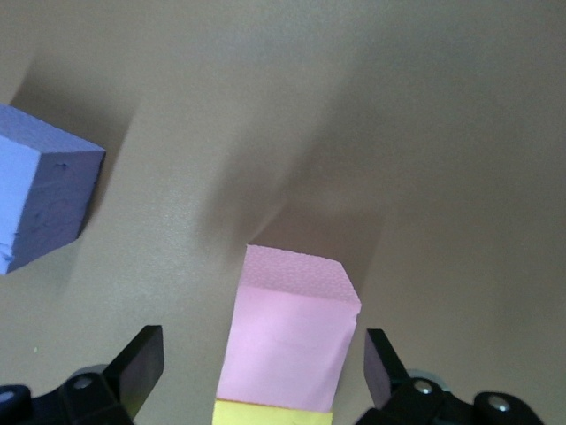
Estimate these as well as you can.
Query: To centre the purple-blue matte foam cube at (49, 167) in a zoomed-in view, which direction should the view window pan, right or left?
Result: Left
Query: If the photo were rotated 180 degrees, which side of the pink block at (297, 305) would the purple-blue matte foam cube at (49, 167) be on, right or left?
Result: Right
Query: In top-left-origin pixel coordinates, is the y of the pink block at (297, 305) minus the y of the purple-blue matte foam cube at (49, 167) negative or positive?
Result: Positive
